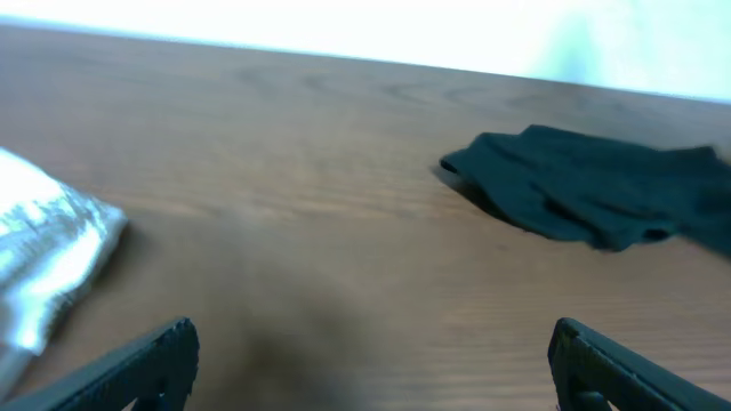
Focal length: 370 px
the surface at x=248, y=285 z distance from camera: 26 centimeters
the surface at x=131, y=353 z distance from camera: 7 centimeters
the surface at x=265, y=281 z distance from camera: 27 centimeters
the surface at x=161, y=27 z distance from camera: 51 centimeters
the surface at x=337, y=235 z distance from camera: 31 centimeters
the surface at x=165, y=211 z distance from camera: 29 centimeters
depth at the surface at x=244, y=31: 53 centimeters
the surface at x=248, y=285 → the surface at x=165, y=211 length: 10 centimeters
